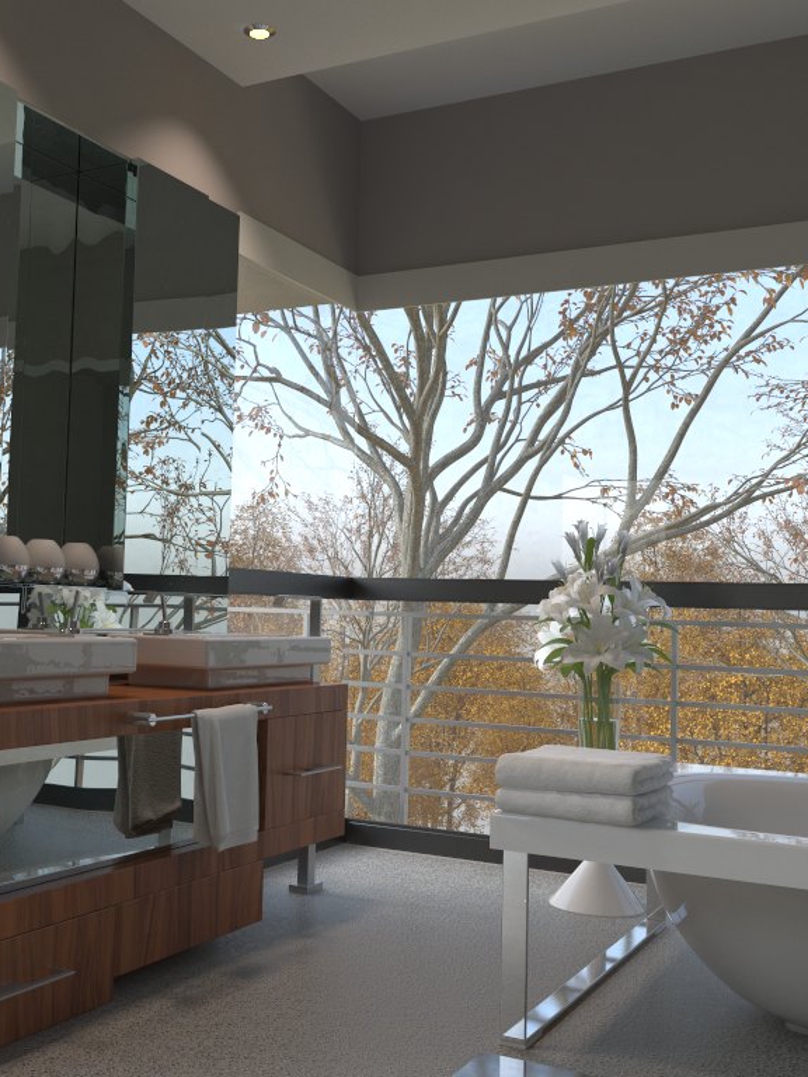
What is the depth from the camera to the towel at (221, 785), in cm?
323.4
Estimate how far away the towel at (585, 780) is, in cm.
280.0
